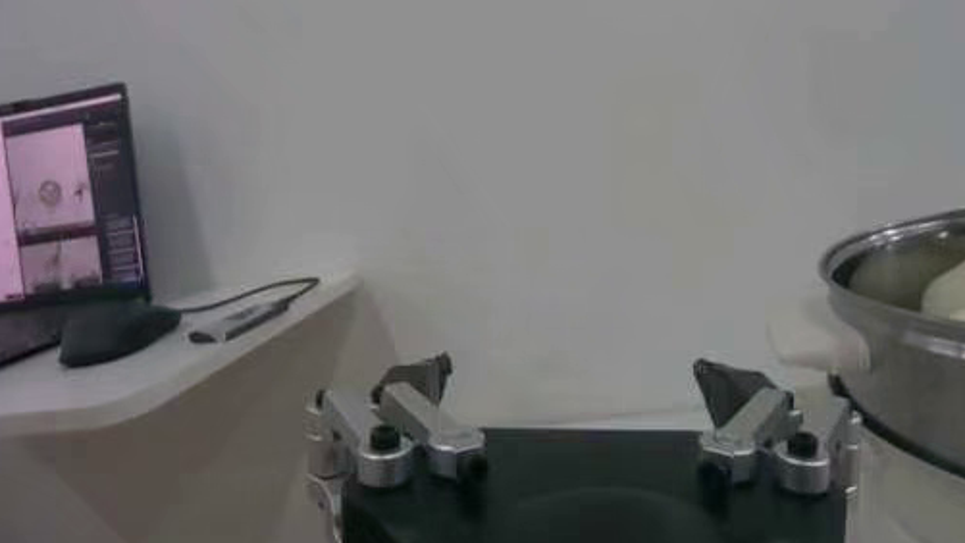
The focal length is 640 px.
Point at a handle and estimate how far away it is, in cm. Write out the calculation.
Position in the image: (815, 343)
Opposite edges: (769, 333), (856, 333)
Size in the image = 856 - 769 = 87 px
Real size ~ 4.8 cm
Depth = focal length * real size / size in the image = 640 * 4.8 / 87 = 35.3 cm
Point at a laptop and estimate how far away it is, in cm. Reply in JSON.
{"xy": [37, 212], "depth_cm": 76.6}
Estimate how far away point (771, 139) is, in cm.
66.0
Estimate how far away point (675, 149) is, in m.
0.675
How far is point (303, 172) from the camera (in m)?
0.739
